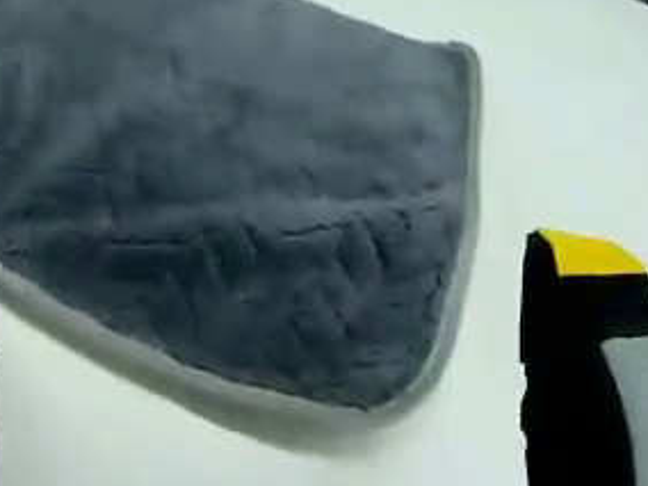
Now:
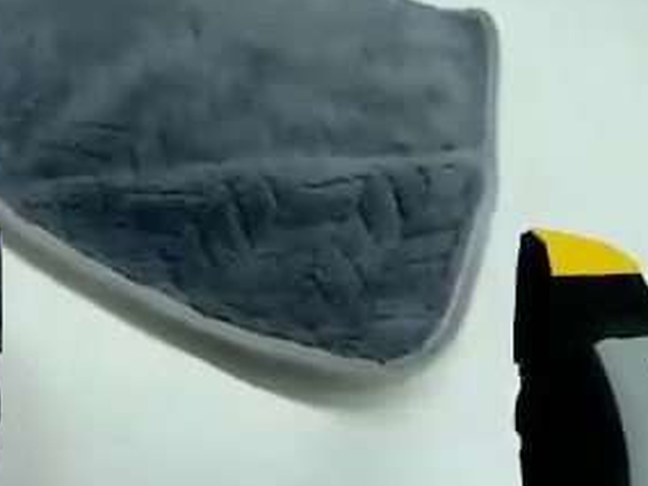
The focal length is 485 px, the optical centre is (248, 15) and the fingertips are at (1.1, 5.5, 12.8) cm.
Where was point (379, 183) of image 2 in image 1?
[359, 230]
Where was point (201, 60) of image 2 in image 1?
[183, 100]
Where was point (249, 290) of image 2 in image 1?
[230, 339]
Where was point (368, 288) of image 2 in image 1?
[350, 334]
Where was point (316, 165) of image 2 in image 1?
[296, 210]
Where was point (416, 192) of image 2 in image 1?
[396, 237]
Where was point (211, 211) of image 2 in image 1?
[190, 259]
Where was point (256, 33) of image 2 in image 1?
[238, 71]
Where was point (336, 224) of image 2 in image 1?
[316, 271]
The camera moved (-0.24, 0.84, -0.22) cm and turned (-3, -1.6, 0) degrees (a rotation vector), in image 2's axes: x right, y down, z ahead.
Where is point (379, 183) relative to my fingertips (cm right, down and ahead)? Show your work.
Match in image 1: (359, 230)
Lens distortion: too large to triangulate
Estimated depth ≈ 18.3 cm
Right of the camera ≈ 5.3 cm
Down from the camera ≈ 6.8 cm
From the fingertips = (right, down, depth) - fingertips = (5.3, 6.8, 18.3) - (1.1, 5.5, 12.8) = (4.2, 1.3, 5.5) cm
If I closed now, would that point be between the fingertips? no
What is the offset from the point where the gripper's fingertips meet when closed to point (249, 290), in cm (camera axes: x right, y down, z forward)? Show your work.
Match in image 1: (230, 339)
Lens distortion: too large to triangulate
Estimated depth ≈ 13.9 cm
Right of the camera ≈ 0.0 cm
Down from the camera ≈ 8.9 cm
From the fingertips = (right, down, depth) - fingertips = (0.0, 8.9, 13.9) - (1.1, 5.5, 12.8) = (-1.1, 3.4, 1.1) cm
If I closed now, would that point be between the fingertips? no
